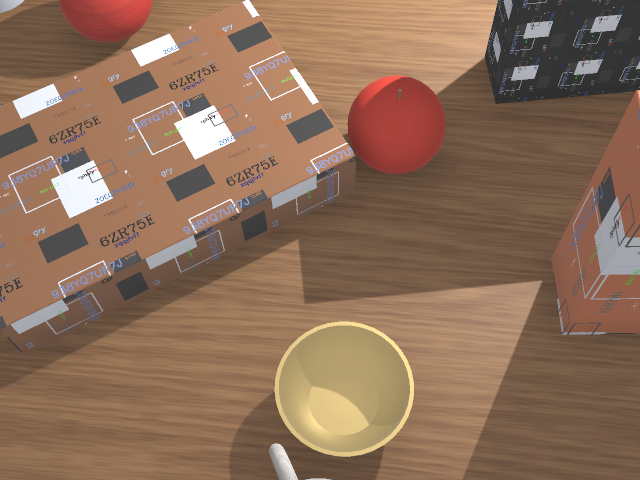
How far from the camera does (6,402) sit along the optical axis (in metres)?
0.66

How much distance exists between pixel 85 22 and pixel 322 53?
0.707 feet

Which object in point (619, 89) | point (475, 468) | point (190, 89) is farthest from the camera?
point (619, 89)

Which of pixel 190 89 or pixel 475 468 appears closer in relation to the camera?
pixel 475 468

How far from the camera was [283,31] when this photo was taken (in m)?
0.82

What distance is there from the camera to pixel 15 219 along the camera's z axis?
0.67 m

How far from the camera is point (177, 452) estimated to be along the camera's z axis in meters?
0.64

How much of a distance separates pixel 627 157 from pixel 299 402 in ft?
0.96

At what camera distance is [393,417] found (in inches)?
24.86

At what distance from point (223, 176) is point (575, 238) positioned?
273mm

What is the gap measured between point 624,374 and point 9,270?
47.3 centimetres

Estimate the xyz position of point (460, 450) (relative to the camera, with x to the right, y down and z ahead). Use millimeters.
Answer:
(104, 155, 637)

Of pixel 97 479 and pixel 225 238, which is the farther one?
pixel 225 238

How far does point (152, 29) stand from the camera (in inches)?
32.48

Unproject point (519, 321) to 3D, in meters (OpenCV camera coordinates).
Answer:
(0.158, 0.064, 0.683)

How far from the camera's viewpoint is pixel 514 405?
0.65m

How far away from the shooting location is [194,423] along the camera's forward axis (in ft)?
2.13
